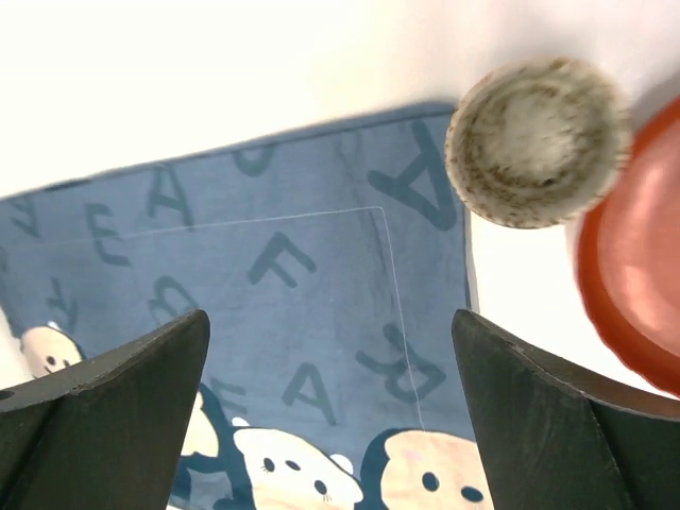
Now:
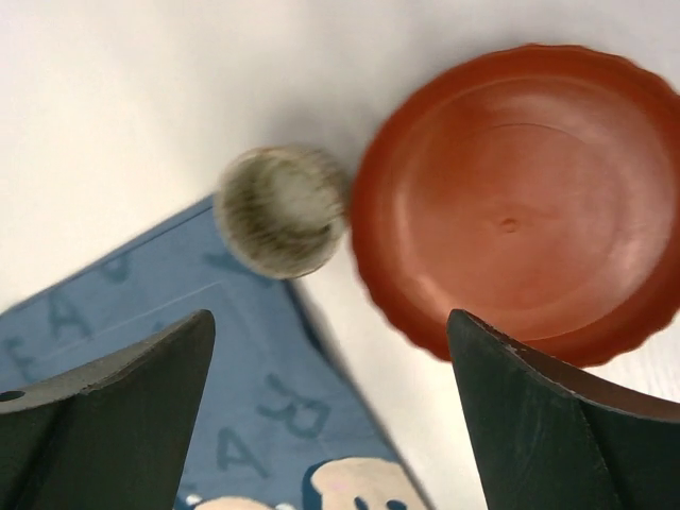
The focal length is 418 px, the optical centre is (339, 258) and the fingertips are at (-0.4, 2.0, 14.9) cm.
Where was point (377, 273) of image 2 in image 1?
[592, 249]
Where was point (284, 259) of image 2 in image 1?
[497, 203]
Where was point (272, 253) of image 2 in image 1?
[483, 192]
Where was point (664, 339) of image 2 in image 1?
out of view
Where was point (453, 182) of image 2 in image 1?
out of view
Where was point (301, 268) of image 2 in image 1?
[522, 220]
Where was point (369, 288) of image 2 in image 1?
[579, 263]
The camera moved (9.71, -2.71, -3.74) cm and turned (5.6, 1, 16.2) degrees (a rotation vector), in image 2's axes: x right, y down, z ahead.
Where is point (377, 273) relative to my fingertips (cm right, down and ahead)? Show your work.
Same point in image 1: (592, 249)
Lens distortion: small
With the camera's turn undone = (592, 249) rotated by (-5.6, -1, -16.2) degrees = (574, 221)
Disparity in x = 574 - 377 = 197 px
Pixels from centre = 574 - 339 = 235 px
Depth = (focal length * move right - pixels from centre * move ahead) / disparity = (418 * 9.71 - 235 * (-3.74)) / 197 = (4058.78 - (-878.9)) / 197 = 4937.68 / 197 = 25.1 cm
Right of the camera = (x - centre x) * depth / focal length = (377 - 339) * 25.1 / 418 = 2.3 cm
Down from the camera = (y - centre y) * depth / focal length = (273 - 258) * 25.1 / 418 = 0.9 cm
Offset = (right, down, depth) - fingertips = (2.3, 0.9, 25.1) - (-0.4, 2.0, 14.9) = (2.7, -1.1, 10.2) cm
Between the fingers? no
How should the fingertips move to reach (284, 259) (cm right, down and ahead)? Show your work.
Same point in image 1: (497, 203)
Lens distortion: small
With the camera's turn undone = (497, 203) rotated by (-5.6, -1, -16.2) degrees = (471, 204)
Disparity in x = 471 - 284 = 187 px
Pixels from centre = 471 - 339 = 132 px
Depth = (focal length * move right - pixels from centre * move ahead) / disparity = (418 * 9.71 - 132 * (-3.74)) / 187 = (4058.78 - (-493.68)) / 187 = 4552.46 / 187 = 24.3 cm
Right of the camera = (x - centre x) * depth / focal length = (284 - 339) * 24.3 / 418 = -3.2 cm
Down from the camera = (y - centre y) * depth / focal length = (259 - 258) * 24.3 / 418 = 0.1 cm
Offset = (right, down, depth) - fingertips = (-3.2, 0.1, 24.3) - (-0.4, 2.0, 14.9) = (-2.8, -1.9, 9.4) cm
Between the fingers? no
